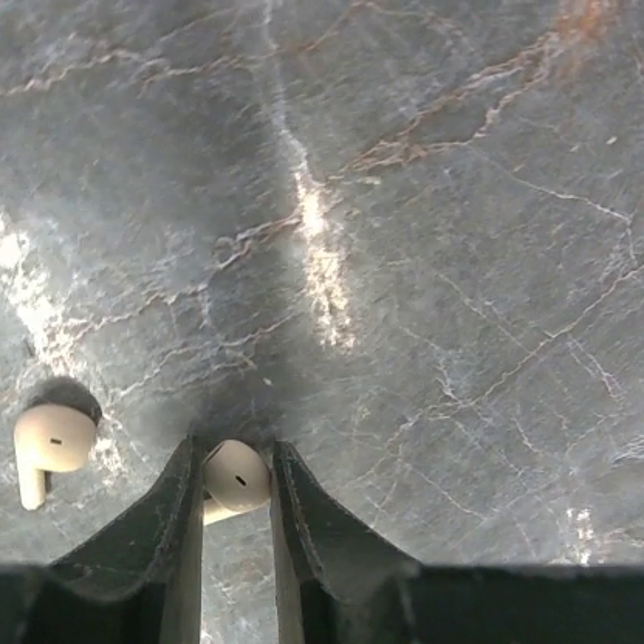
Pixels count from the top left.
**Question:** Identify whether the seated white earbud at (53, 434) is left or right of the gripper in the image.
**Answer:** Left.

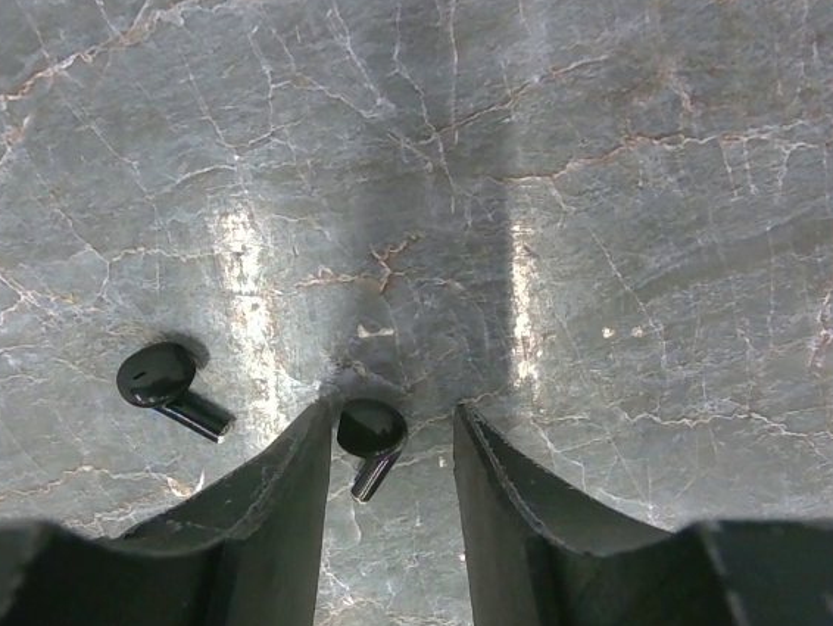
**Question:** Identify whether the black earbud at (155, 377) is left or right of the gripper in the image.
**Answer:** Left.

